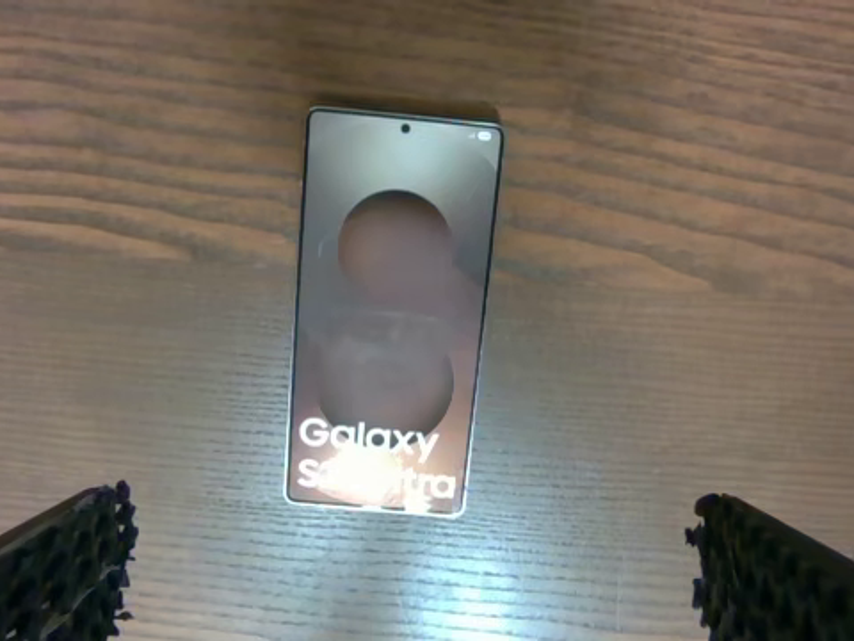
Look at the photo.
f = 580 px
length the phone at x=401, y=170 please 16.0 cm.
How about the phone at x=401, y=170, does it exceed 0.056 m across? Yes.
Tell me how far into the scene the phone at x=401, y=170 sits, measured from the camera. 22.1 cm.
